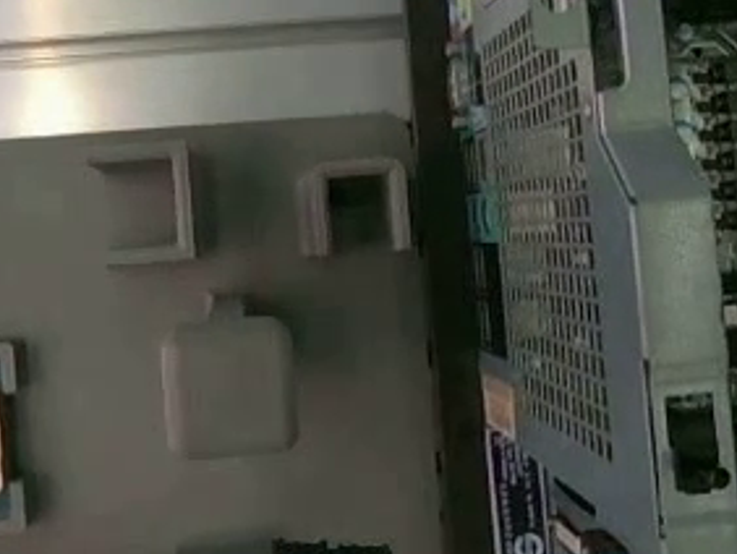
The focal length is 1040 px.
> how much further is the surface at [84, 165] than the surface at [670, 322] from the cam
5.6 inches.
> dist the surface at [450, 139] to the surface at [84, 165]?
5.1 inches.
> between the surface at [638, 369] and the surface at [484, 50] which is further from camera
The surface at [484, 50].
